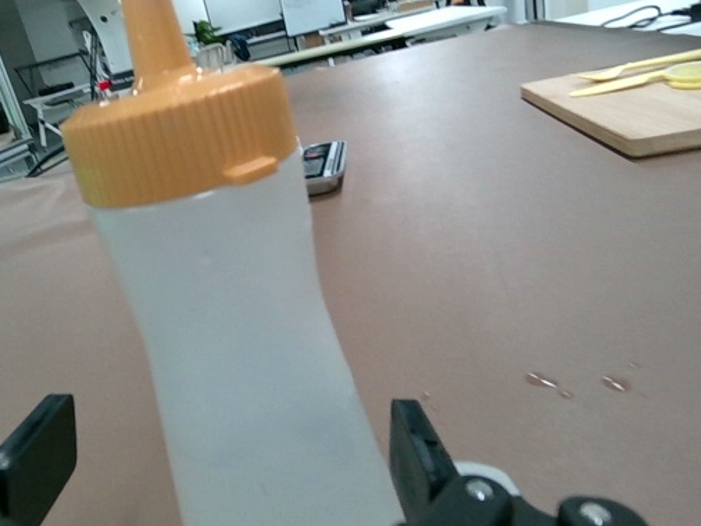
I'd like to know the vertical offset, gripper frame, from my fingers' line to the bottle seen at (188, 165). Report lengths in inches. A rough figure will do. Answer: 3 inches up
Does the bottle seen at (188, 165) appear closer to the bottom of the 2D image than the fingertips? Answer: no
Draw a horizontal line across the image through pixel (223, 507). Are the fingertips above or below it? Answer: above
